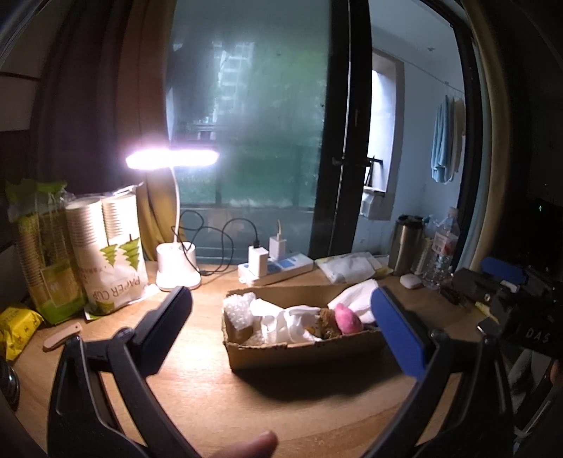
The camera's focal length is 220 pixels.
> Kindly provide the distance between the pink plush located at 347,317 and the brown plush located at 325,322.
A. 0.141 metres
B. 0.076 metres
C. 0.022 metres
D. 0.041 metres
D.
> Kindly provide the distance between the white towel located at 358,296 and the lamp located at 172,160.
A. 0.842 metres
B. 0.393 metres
B.
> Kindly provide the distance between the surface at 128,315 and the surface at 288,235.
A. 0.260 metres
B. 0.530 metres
B.
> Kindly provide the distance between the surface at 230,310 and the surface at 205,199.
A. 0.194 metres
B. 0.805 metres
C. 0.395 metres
C.
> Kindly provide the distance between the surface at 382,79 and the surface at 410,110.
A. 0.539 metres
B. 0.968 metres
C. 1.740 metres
A.
